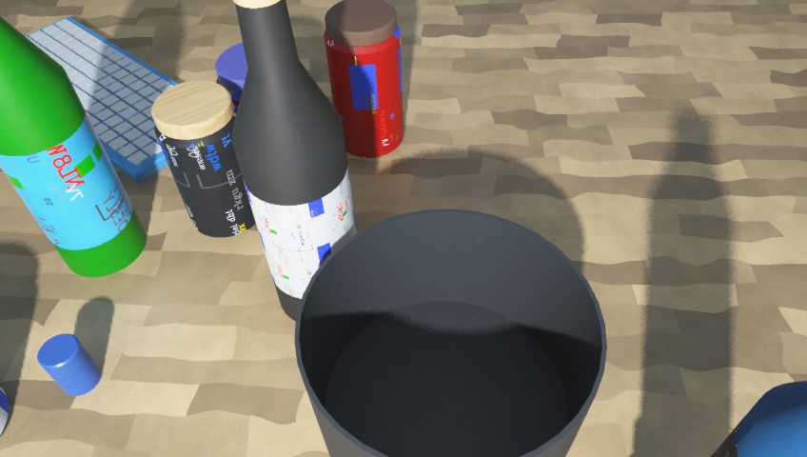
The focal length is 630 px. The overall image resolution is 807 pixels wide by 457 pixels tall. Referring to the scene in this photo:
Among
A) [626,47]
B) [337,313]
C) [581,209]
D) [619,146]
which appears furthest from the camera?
[626,47]

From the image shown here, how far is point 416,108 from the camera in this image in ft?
2.447

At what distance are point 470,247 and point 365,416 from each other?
0.506 ft

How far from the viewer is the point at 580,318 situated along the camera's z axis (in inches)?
17.43

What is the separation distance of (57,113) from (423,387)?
1.142 ft

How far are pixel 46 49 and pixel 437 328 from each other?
65.4 centimetres

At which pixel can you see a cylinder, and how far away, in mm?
[69,365], 478 mm

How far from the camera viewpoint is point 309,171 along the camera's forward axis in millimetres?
416

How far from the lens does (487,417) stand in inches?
18.95

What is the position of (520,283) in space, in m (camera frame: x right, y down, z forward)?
(0.092, 0.043, 0.500)

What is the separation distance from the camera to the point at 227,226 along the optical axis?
1.964ft

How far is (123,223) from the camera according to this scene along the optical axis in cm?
57.2

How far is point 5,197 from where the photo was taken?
663mm

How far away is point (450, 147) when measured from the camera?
2.288 feet

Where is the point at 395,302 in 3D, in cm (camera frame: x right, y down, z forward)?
(-0.7, 6.3, 54.2)

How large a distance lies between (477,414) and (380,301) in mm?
121

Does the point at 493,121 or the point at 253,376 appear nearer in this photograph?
the point at 253,376

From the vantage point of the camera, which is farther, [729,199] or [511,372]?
[729,199]
